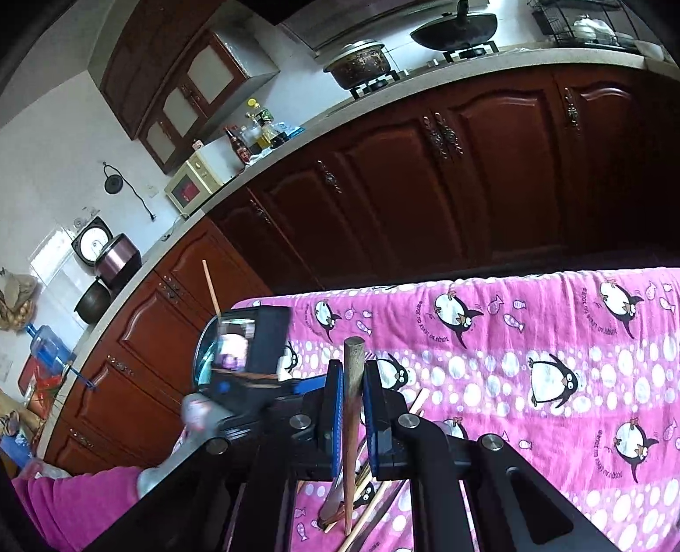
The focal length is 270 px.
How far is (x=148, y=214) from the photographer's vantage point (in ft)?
4.825

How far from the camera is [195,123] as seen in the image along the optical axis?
1211 millimetres

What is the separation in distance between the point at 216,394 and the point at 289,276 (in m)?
1.263

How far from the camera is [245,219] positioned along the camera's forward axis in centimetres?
123.5

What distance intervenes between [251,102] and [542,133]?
111.8cm

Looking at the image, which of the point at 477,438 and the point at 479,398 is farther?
the point at 479,398

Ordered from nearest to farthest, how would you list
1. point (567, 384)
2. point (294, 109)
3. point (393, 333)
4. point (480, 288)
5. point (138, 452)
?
point (567, 384), point (480, 288), point (393, 333), point (138, 452), point (294, 109)

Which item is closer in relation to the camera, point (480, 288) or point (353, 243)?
point (480, 288)

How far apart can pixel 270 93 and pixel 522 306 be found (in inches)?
63.19

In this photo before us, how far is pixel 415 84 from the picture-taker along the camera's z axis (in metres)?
0.584

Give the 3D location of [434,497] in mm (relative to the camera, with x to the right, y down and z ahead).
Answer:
(21, 49, 42)

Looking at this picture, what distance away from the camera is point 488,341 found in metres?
0.245

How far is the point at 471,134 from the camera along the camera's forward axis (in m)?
0.634

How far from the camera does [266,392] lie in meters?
0.170

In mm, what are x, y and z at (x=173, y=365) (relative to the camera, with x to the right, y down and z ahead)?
(-791, 402, 1050)

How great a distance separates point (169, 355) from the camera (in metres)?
1.042

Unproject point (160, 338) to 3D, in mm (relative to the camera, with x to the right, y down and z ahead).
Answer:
(-833, 267, 1024)

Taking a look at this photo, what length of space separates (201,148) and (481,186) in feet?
4.675

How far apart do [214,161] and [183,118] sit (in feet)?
1.202

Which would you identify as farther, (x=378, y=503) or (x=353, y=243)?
(x=353, y=243)

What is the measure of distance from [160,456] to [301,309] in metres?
1.226

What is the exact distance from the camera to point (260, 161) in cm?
96.3

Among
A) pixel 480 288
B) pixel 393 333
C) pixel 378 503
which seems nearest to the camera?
pixel 378 503
